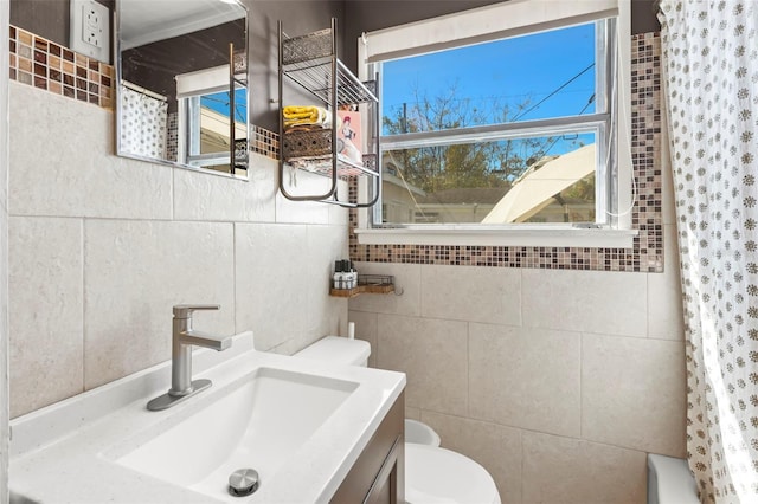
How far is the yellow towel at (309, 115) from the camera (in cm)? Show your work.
Edge pixels: (282, 116), (330, 116)
Real size ≈ 16.9 cm
Size in the image = 330 - 282 = 48 px
Focal length ≈ 380 px
Distance from the camera = focal length * real size / size in the image = 380 * 16.9 / 48 = 133.8 cm
